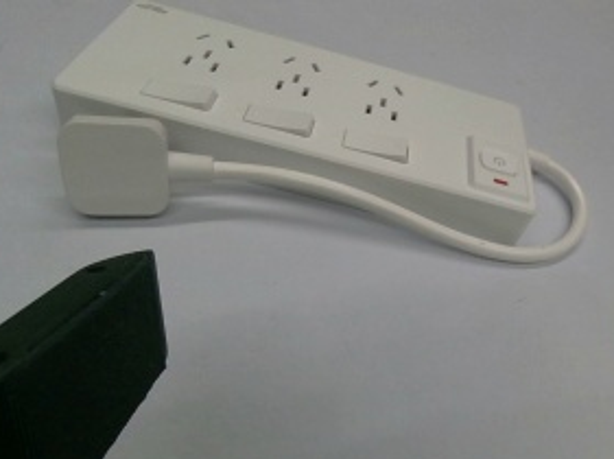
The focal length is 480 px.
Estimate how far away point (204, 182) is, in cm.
19.0
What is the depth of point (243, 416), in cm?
15.3
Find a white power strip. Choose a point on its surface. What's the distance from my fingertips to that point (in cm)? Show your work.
Where the fingertips would meet: at (401, 294), depth: about 11.4 cm
White power strip: at (263, 101), depth: about 21.5 cm
Ahead = object depth - fingertip depth = 21.5 - 11.4 = 10.1 cm
Right of the fingertips: about -5.4 cm
Down from the fingertips: about -8.1 cm
Straight-line distance = sqrt(ahead^2 + right^2 + down^2) = sqrt(10.1^2 + (-5.4)^2 + (-8.1)^2) = 14.0 cm
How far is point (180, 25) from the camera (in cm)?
23.7
